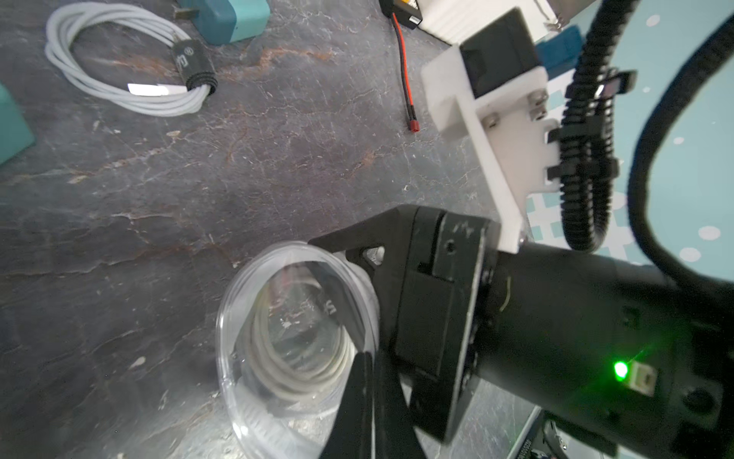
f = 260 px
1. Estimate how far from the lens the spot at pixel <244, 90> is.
18.4 cm
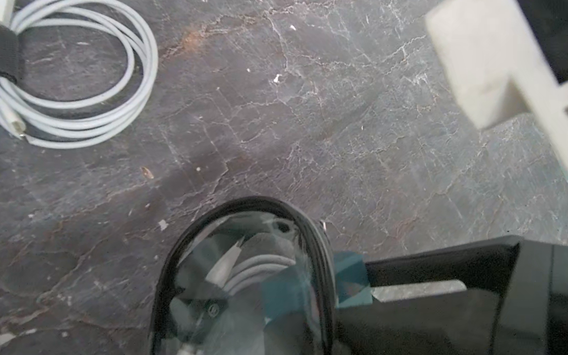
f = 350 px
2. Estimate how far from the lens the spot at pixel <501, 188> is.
32.3 cm
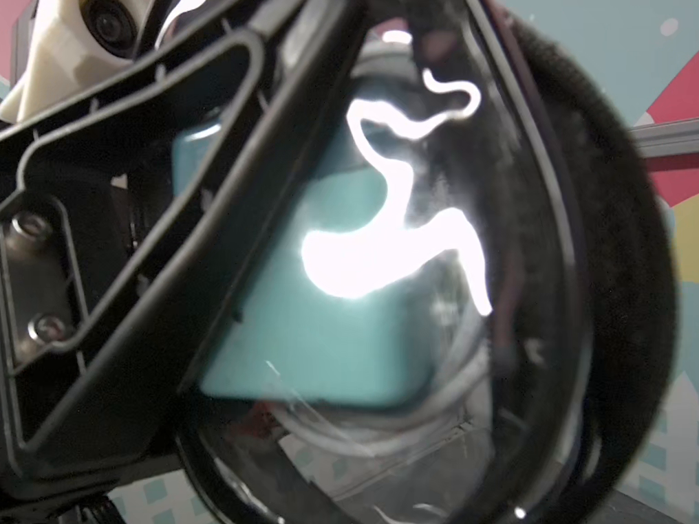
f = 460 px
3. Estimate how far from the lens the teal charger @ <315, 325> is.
6.9 cm
